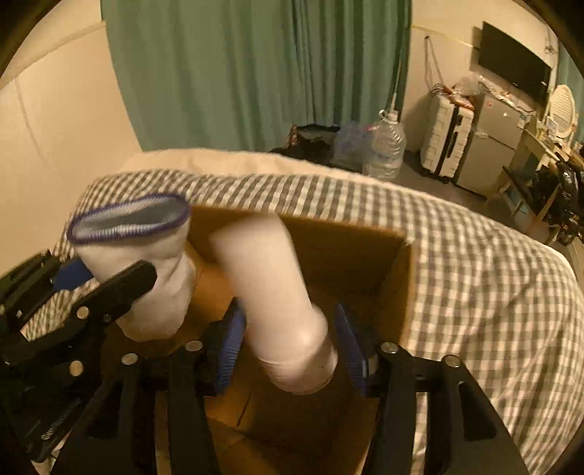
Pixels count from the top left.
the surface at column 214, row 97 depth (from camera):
92 cm
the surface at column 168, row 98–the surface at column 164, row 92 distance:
4 cm
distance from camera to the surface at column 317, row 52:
139 cm
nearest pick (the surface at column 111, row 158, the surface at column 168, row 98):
The surface at column 111, row 158
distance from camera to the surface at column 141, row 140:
63 cm
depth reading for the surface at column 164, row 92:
66 cm
